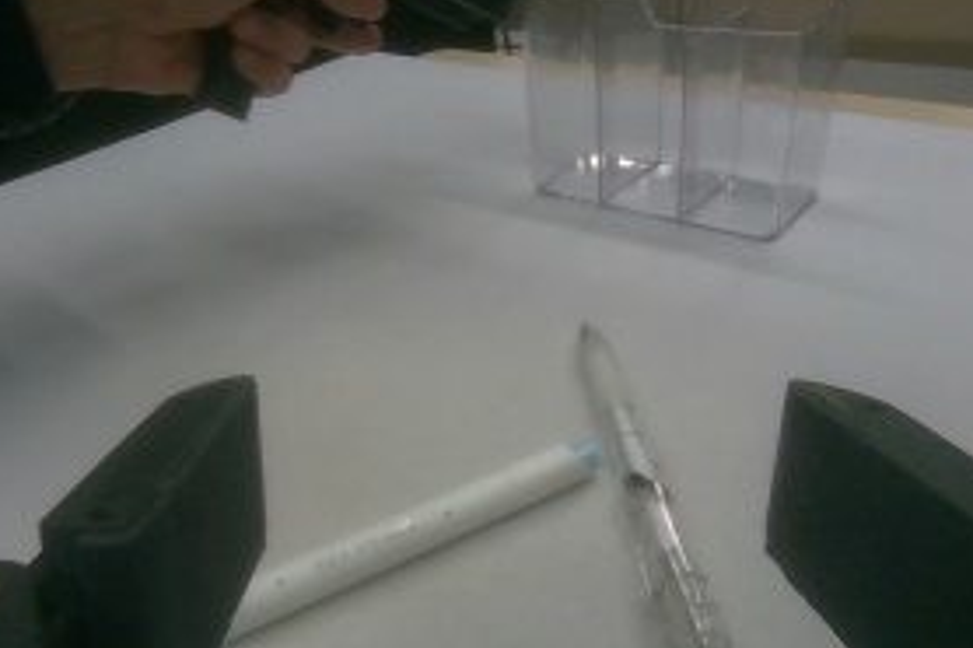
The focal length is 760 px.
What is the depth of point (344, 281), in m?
0.35
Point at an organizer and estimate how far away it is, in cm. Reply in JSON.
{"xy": [680, 43], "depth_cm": 30.3}
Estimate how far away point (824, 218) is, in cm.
34.0
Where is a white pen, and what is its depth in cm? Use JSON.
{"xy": [680, 607], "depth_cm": 18.7}
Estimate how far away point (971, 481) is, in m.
0.07
